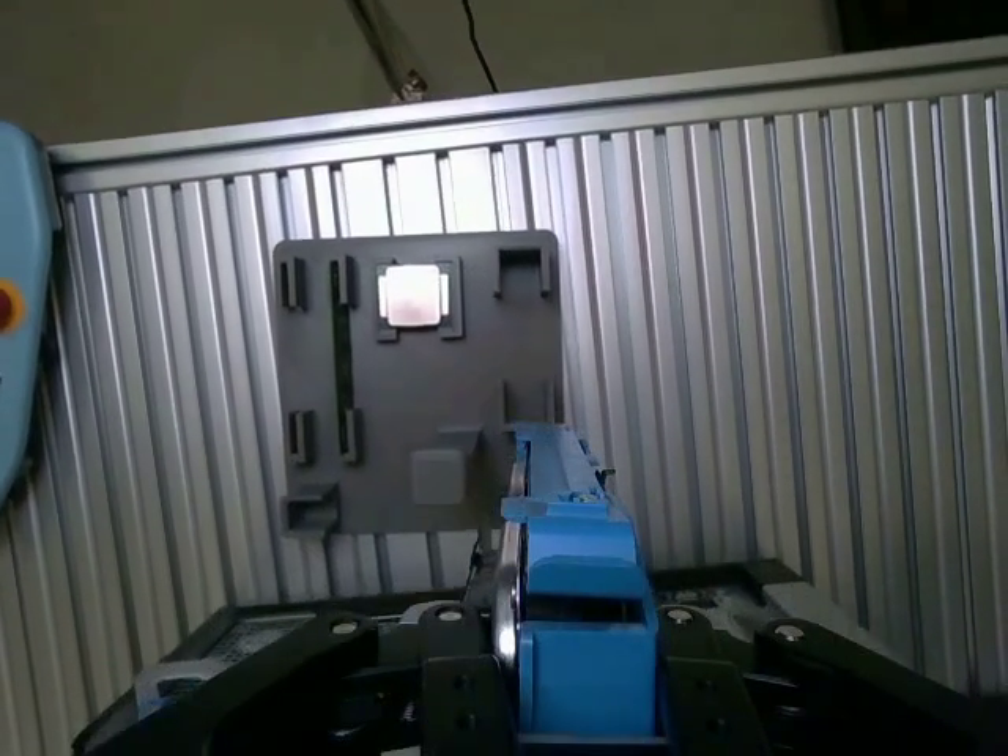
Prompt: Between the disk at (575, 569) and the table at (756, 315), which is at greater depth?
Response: table

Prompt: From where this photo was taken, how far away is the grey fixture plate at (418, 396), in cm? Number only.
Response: 44.7

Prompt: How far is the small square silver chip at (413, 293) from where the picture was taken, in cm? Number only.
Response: 43.1

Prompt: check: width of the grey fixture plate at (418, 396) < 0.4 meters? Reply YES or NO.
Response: YES.

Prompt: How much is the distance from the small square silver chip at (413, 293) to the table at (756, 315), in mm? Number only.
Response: 250

